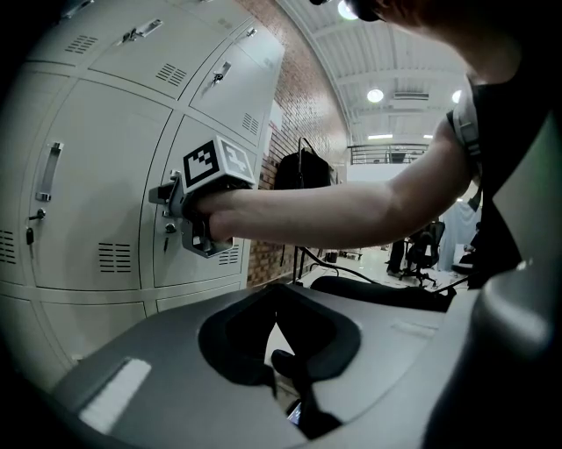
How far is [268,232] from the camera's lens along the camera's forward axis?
14.7cm

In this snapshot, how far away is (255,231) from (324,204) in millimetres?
82

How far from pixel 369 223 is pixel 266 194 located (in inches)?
4.66

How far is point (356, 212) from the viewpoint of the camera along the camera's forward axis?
0.427ft

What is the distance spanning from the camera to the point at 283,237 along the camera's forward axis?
148mm

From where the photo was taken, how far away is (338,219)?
0.133 m

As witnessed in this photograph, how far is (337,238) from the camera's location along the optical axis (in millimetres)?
139

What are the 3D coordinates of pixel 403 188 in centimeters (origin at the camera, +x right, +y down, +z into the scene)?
(13.5, -4.0, 11.4)

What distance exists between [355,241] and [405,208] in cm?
6.8

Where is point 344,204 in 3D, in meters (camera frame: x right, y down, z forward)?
(0.067, -0.020, 0.133)

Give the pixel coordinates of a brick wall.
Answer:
[285, 131]

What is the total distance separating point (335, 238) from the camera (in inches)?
5.49

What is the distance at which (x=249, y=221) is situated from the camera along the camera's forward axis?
0.143m

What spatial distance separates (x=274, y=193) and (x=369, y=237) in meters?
0.119

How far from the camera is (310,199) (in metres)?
0.141
